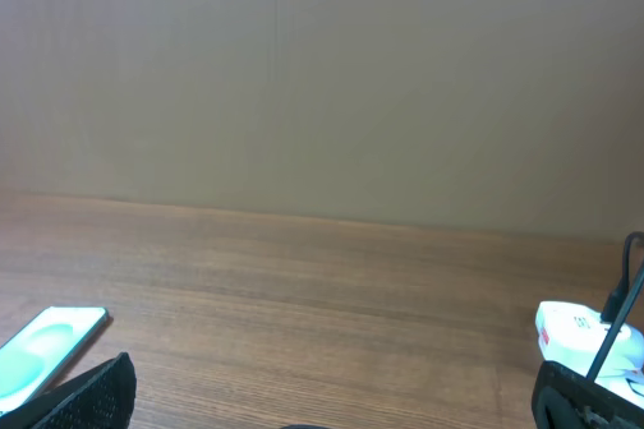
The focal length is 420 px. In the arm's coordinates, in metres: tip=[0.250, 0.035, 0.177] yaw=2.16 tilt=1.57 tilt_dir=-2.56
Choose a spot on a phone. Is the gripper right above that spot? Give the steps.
Phone: pixel (22, 368)
Spot straight below the gripper: below the picture
Gap right in the picture: about -0.260 m
Gap up in the picture: about 0.189 m
Picture right, in the arm's axes = (cos(yaw), sin(yaw)) = (cos(2.16), sin(2.16)) = (-0.556, 0.831)
Picture up, in the arm's axes = (-sin(yaw), cos(yaw)) = (-0.831, -0.556)
Move = gap right * picture right + gap up * picture up = -0.260 * (-0.556, 0.831) + 0.189 * (-0.831, -0.556) = (-0.012, -0.321) m
Goal = tip + move = (0.250, 0.035) + (-0.012, -0.321) = (0.238, -0.286) m
Length of the move = sqrt((-0.012)^2 + (-0.321)^2) = 0.321 m
Lined up (within 0.02 m)? 0.321 >= 0.02, so no
